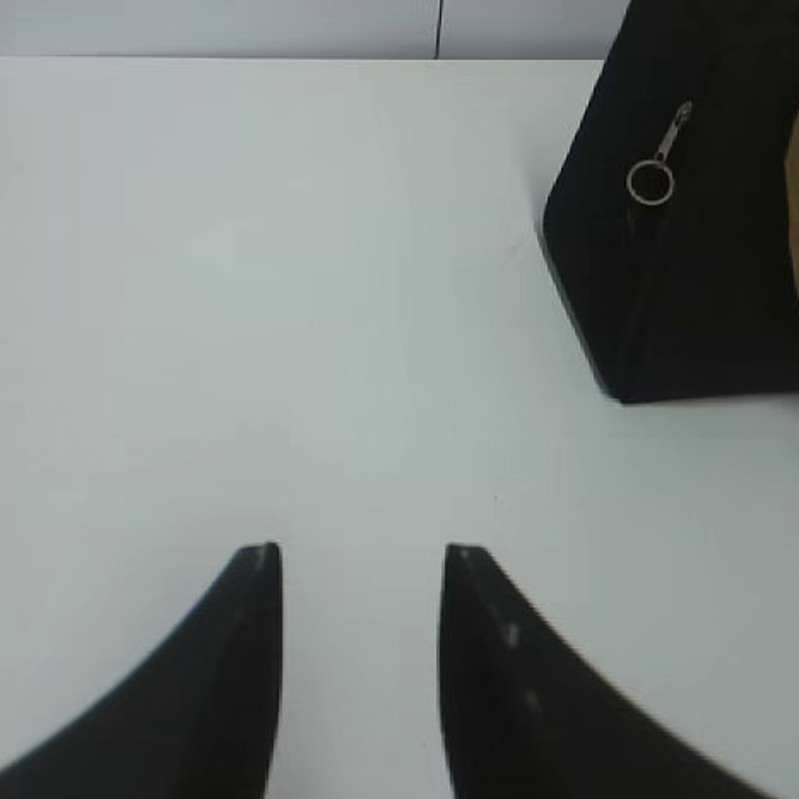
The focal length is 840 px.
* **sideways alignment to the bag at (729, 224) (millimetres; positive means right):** +167
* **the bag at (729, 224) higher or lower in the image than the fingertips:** higher
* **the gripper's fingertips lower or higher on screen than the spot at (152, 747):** higher
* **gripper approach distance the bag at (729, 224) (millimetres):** 279
